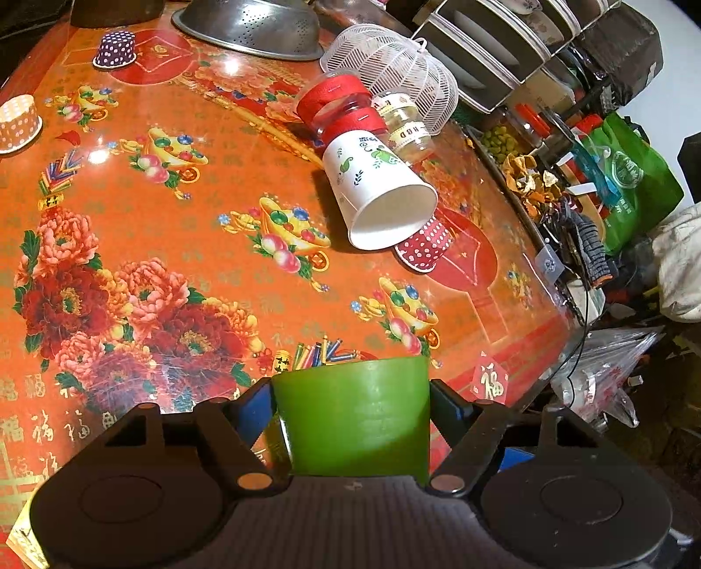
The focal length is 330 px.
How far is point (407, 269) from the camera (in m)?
0.277
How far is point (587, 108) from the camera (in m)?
0.732
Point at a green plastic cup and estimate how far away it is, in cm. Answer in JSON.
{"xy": [355, 420], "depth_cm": 11.5}
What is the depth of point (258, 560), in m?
0.038
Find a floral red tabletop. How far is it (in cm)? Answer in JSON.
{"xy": [175, 219], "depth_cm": 18.2}
